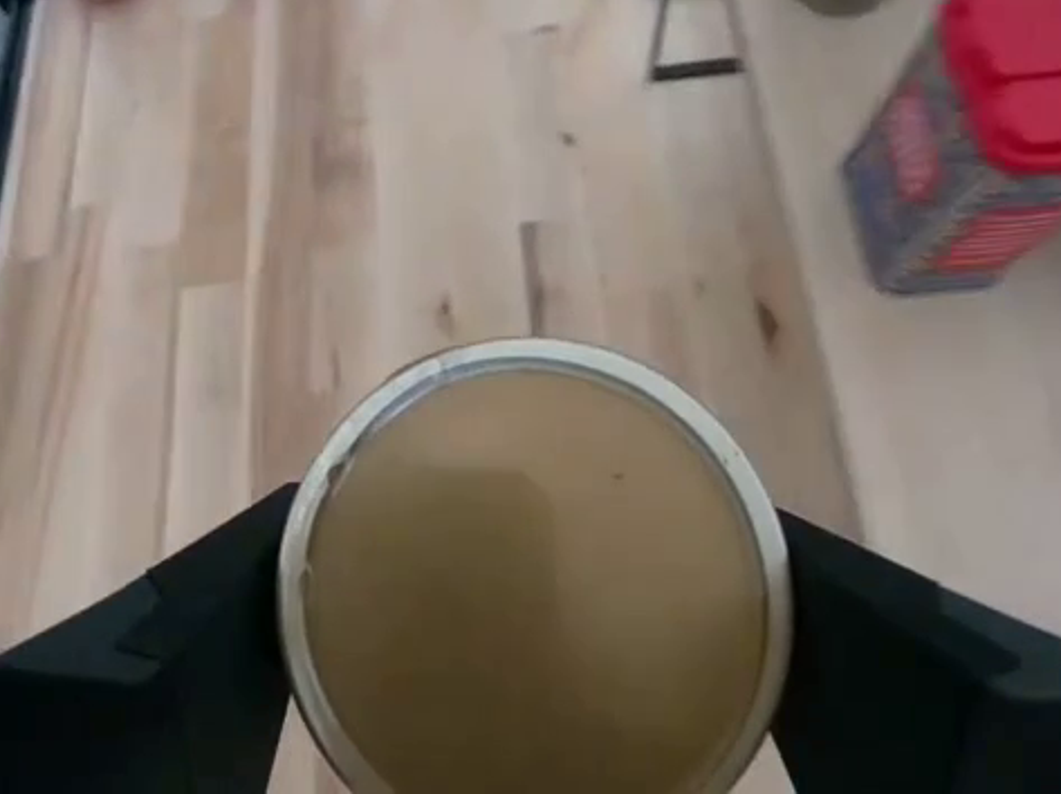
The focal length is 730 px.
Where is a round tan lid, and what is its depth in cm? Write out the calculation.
Pixel: (534, 566)
Opposite edges: (281, 567), (783, 567)
Size in pixels = 783 - 281 = 502 px
Real size: about 5.8 cm
Distance = focal length * real size / size in pixels = 730 * 5.8 / 502 = 8.4 cm
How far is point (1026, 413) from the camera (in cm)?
24.5
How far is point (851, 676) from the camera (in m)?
0.074
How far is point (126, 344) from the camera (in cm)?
46.6
